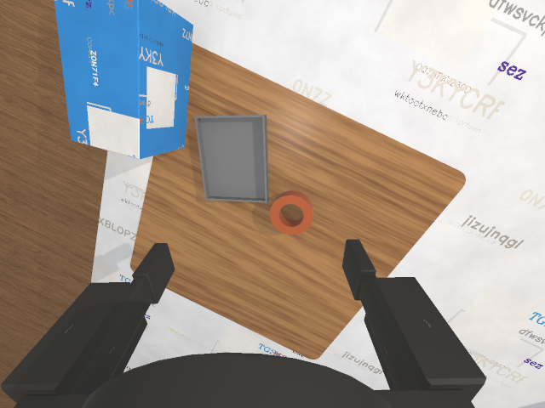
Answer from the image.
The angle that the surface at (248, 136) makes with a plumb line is 90 deg.
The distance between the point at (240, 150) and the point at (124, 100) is 5.1 inches.
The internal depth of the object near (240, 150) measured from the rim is 0.4 inches.
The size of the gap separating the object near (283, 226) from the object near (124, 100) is 5.5 inches.
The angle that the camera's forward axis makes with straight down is 24 deg.
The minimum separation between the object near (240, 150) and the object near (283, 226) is 0.3 inches.
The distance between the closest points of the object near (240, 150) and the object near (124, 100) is 0.6 inches.
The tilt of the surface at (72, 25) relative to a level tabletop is 0 deg.
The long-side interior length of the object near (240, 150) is 4.1 inches.
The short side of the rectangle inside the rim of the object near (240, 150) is 3.2 inches.
